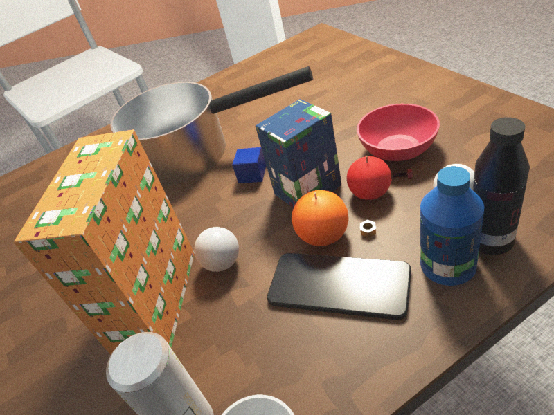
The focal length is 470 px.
Report the depth difference of the bolt @ (404, 174) with respect to the phone @ (342, 285). A rough figure will do.
5 inches
So how far away from us is the box @ (111, 241) in this picture? A rough figure will do.
17 inches
In terms of distance from the camera, does point (477, 34) exceed the nut @ (368, 225)? True or false?
true
